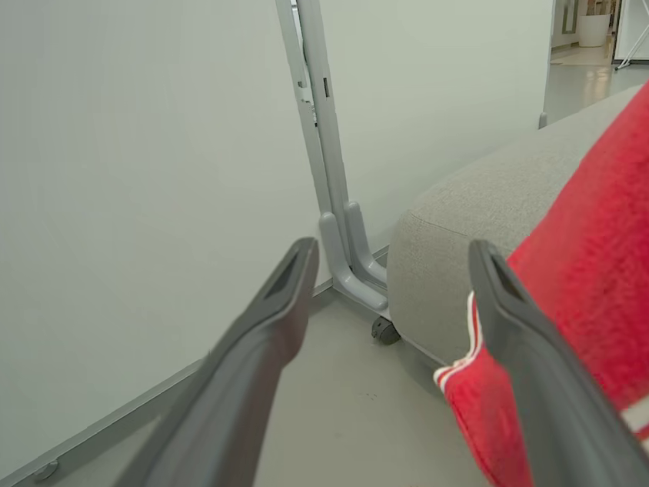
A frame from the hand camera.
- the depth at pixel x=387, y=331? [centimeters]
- 72.1 centimeters
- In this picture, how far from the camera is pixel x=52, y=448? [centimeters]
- 60.3 centimeters
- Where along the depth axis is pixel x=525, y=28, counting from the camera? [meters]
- 0.984 meters
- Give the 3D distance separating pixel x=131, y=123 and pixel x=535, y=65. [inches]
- 44.3 inches
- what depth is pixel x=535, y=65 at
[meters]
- 1.070 meters
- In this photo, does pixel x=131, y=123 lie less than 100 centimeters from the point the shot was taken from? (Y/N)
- Y
